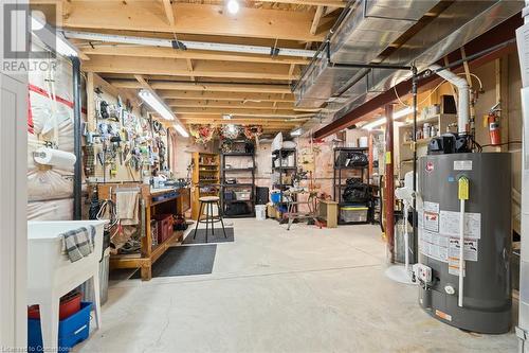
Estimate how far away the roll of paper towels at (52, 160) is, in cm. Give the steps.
Opposite edges: (32, 152), (76, 161)
Actual size ≈ 39.8 cm
Apparent size = √((76 − 32)² + (161 − 152)²) = 45 px
Focal length ≈ 240 px
Distance = focal length × actual size / apparent size = 240 × 39.8 / 45 = 212.3 cm
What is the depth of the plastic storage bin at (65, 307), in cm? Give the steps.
Opposite edges: (27, 318), (82, 299)
Actual size ≈ 39.7 cm
Apparent size = √((82 − 27)² + (318 − 299)²) = 58 px
Distance = focal length × actual size / apparent size = 240 × 39.7 / 58 = 164.3 cm
